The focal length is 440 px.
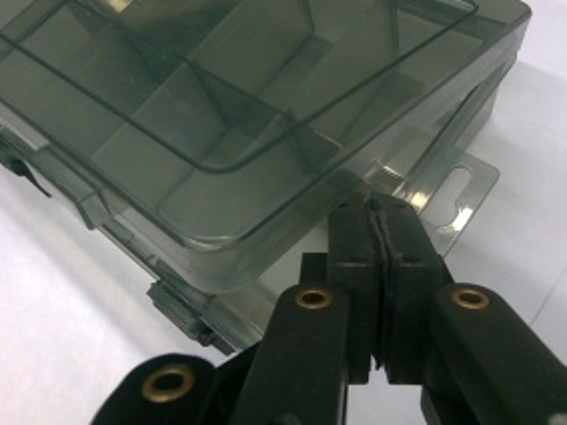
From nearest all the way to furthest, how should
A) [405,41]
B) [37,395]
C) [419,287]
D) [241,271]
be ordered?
[419,287], [241,271], [405,41], [37,395]

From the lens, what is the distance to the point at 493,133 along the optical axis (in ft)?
0.54

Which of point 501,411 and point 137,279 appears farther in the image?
point 137,279

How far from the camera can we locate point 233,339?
118mm

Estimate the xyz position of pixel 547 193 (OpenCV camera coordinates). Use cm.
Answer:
(9.5, -0.7, 14.8)

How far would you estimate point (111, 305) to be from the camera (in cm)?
18.1

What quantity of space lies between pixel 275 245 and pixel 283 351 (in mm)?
44

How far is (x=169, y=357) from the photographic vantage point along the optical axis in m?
0.06

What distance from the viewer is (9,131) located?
182 millimetres

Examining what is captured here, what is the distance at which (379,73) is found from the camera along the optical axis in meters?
0.14

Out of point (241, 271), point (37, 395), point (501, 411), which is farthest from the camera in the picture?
point (37, 395)

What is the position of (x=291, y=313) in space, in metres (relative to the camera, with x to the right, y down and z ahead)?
(0.001, 0.016, 0.069)

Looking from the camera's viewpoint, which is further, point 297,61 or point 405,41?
point 297,61

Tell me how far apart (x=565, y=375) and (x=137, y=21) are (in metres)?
0.20

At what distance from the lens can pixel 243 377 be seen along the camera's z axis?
67 mm

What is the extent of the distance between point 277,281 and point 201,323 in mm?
50

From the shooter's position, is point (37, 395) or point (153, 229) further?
point (37, 395)

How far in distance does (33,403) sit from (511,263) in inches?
7.21

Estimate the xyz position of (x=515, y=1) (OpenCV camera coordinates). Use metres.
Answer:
(0.075, -0.069, 0.134)

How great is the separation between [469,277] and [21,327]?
0.585 feet

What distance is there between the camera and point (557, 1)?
0.591ft

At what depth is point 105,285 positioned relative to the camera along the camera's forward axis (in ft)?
0.61

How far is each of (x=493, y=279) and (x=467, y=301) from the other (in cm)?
8.2
